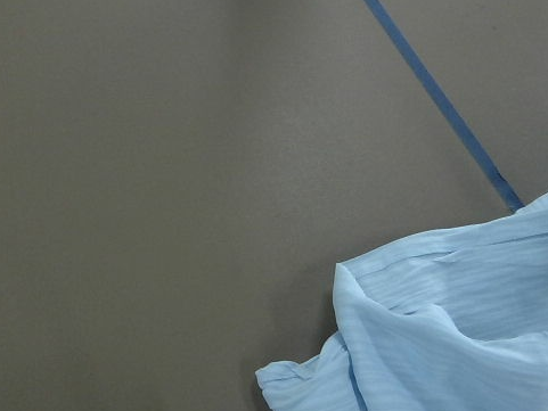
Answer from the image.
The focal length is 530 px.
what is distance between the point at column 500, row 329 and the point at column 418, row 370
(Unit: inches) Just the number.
2.8
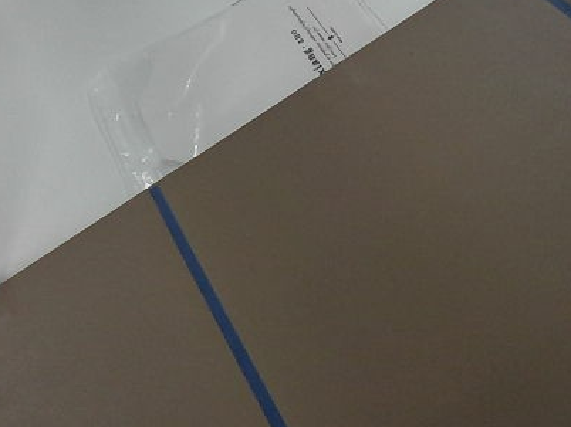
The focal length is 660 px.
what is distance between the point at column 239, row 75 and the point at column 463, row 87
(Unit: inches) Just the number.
12.2
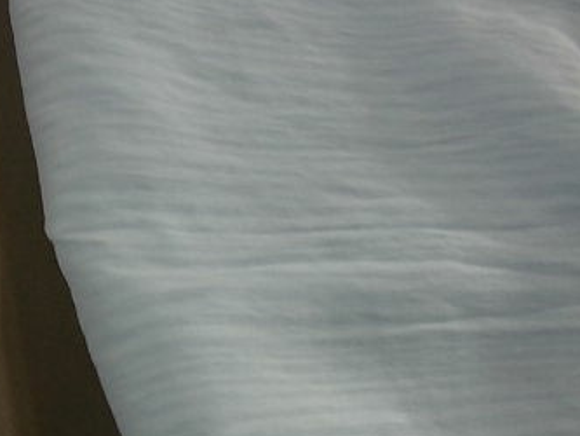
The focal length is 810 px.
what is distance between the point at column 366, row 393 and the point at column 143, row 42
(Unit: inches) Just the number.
4.3
